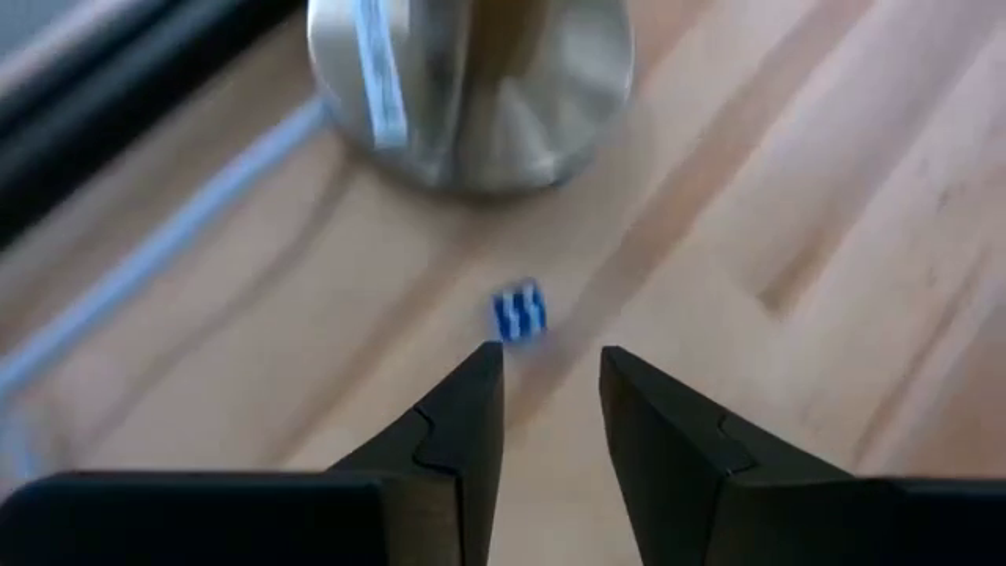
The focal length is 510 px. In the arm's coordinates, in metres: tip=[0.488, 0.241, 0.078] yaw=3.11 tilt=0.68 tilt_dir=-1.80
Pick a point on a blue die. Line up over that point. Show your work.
Blue die: pixel (519, 301)
Spot straight below the gripper: (519, 397)
Error right in the image ≈ -0.002 m
Error up in the image ≈ 0.027 m
Image right, in the arm's axes = (cos(yaw), sin(yaw)) = (cos(3.11), sin(3.11)) = (-1.000, 0.032)
Image up, in the arm's axes = (-sin(yaw), cos(yaw)) = (-0.032, -1.000)
Move = error right * image right + error up * image up = -0.002 * (-1.000, 0.032) + 0.027 * (-0.032, -1.000) = (0.001, -0.027) m
Target = tip + move = (0.488, 0.241) + (0.001, -0.027) = (0.489, 0.214) m
Length of the move = sqrt(0.001^2 + (-0.027)^2) = 0.027 m
Lined up already (within 0.02 m)? 0.027 >= 0.02, so no
